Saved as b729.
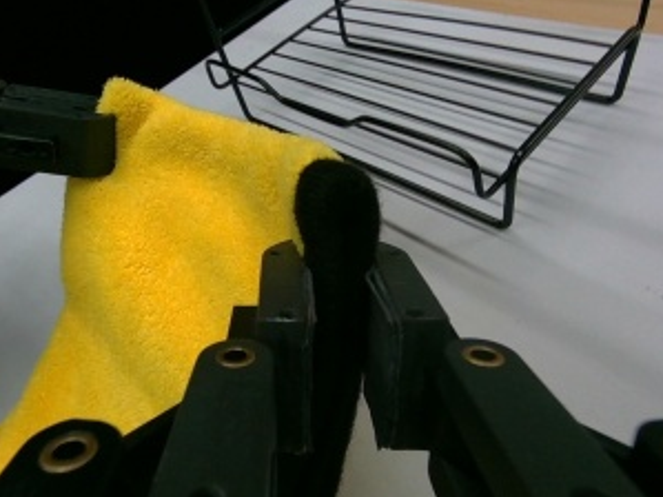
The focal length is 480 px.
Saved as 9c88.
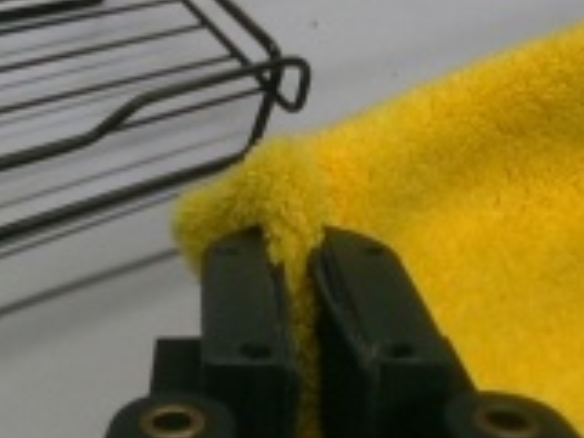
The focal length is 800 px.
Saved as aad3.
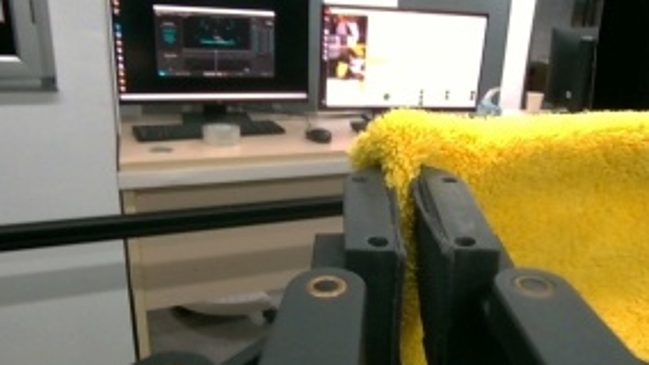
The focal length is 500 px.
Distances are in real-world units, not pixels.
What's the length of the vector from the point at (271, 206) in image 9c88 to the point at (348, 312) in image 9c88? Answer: 2.6 centimetres
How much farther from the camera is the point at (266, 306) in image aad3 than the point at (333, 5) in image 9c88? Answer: 146.7 centimetres
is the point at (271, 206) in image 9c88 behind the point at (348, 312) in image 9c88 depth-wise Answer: Yes
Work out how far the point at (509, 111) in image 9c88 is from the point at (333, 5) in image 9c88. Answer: 24.9 centimetres
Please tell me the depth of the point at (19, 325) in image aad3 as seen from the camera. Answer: 120.1 centimetres
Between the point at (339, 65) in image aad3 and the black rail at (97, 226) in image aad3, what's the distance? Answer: 103.2 centimetres
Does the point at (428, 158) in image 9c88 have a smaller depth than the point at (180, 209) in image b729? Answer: Yes
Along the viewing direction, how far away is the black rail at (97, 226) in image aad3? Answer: 90.3 centimetres
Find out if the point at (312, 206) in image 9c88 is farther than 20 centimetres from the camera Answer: No
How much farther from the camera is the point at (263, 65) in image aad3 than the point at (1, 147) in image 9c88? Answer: 139.9 centimetres
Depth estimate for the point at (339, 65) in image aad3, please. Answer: 169.4 centimetres
